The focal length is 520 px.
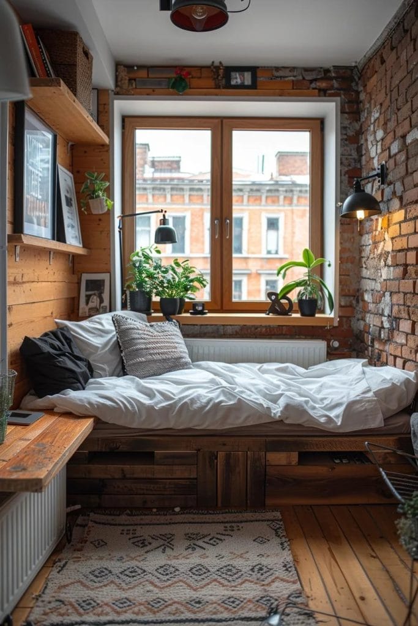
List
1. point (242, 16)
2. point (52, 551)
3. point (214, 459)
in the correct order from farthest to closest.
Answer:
point (242, 16) > point (214, 459) > point (52, 551)

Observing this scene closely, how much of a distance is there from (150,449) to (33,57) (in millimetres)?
2059

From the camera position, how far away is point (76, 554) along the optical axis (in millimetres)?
2180

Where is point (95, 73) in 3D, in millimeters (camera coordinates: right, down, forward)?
(-757, -1598, 3490)

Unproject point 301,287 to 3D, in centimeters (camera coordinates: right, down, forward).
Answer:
(70, -20, 397)

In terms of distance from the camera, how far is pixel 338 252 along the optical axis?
12.7ft

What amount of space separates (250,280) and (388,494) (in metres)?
1.99

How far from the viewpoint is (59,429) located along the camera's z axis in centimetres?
219

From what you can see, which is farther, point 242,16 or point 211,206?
point 211,206

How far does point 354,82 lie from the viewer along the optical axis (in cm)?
385

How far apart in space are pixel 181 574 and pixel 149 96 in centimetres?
315

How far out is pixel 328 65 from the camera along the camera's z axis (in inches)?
151

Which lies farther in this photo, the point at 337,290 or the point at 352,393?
the point at 337,290

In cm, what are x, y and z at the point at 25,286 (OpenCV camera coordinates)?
(-97, -14, 278)

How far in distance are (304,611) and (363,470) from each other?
97 centimetres

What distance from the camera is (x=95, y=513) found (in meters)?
2.53

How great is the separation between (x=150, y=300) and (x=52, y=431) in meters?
1.77

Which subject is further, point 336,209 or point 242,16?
point 336,209

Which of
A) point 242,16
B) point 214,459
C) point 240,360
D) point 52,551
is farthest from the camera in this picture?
point 240,360

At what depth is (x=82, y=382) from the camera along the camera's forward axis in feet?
8.95

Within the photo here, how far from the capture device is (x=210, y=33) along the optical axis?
3.35m

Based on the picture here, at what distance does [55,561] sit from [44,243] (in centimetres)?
153

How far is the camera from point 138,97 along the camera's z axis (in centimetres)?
379
